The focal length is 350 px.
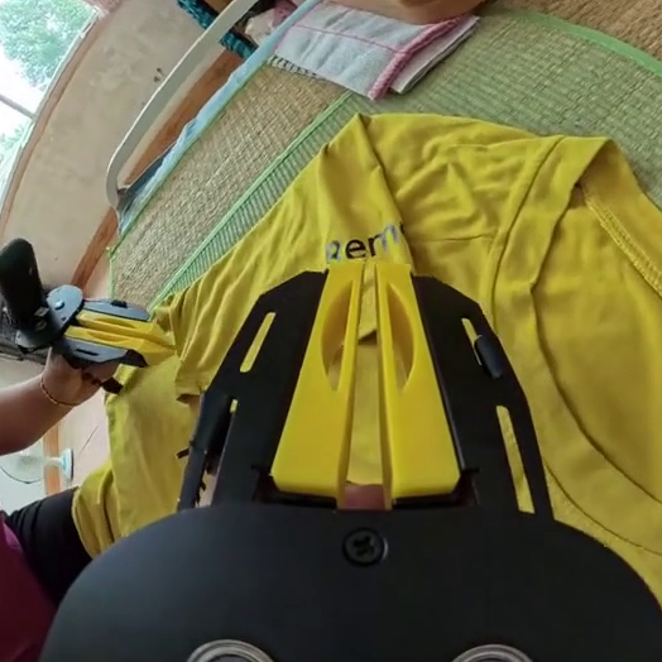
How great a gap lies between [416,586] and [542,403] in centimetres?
17.9

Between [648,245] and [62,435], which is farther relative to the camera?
[62,435]

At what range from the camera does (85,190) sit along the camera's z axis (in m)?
2.904

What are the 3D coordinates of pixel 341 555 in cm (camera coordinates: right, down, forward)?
(0.1, 3.5, 5.0)

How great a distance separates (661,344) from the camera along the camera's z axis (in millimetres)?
144

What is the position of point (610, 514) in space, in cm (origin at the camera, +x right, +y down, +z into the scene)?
(15.2, 11.1, 14.8)

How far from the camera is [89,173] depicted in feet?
9.201

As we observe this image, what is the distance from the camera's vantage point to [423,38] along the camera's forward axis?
0.280 metres

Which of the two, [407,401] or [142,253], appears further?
[142,253]

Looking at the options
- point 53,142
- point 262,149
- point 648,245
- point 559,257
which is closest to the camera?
point 648,245

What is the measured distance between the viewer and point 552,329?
0.627 ft

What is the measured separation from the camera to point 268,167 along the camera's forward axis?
0.428 m

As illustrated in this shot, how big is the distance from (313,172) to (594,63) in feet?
0.951

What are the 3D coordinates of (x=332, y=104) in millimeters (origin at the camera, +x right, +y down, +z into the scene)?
(-1, -278, 378)

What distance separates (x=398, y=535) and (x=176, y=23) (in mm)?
3459

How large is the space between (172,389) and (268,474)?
42.5cm

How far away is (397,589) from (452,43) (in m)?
0.419

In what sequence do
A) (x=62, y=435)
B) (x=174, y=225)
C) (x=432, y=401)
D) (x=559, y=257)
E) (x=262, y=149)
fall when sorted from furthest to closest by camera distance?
(x=62, y=435) → (x=174, y=225) → (x=262, y=149) → (x=559, y=257) → (x=432, y=401)

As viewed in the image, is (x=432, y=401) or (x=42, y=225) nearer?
(x=432, y=401)

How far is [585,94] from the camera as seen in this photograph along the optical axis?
0.619 feet

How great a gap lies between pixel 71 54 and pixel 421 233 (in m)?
3.528

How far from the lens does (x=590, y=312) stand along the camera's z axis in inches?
6.95

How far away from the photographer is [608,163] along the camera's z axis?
16.9cm
